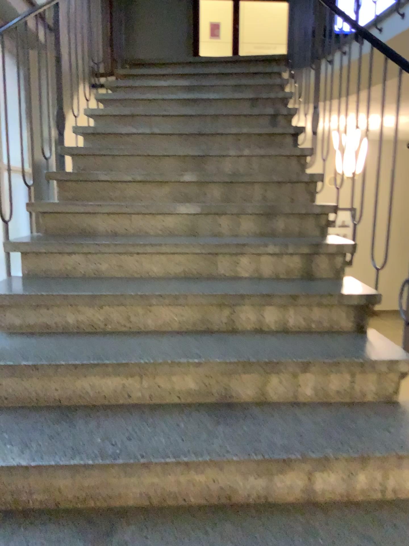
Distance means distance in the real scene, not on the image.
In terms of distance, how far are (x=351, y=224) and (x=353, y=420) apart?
992 millimetres

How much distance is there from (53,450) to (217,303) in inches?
33.1

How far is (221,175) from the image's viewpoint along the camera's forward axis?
2746 mm

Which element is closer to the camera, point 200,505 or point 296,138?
point 200,505

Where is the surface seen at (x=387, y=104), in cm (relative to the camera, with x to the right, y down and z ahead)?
(74, -65, 181)

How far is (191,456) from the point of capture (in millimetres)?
1289

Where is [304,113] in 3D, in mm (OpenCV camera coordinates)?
(690, -1051, 3074)

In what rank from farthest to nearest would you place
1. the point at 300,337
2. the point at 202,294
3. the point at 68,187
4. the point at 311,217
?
the point at 68,187 > the point at 311,217 > the point at 202,294 > the point at 300,337

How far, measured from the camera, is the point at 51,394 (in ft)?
5.07

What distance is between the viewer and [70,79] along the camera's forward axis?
320 cm

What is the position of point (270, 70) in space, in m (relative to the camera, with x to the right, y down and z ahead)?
(0.64, -1.88, 4.31)

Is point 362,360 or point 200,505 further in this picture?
point 362,360

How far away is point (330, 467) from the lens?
4.24 ft

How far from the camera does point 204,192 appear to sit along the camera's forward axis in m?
2.62

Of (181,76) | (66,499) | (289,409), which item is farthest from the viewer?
(181,76)

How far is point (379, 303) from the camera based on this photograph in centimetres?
189

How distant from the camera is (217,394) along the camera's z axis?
1.58 metres

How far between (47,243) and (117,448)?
1139 millimetres

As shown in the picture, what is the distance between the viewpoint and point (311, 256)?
6.80 ft

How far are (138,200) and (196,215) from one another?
0.35 m

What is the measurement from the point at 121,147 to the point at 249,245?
132 centimetres

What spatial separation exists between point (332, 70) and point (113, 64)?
267 centimetres
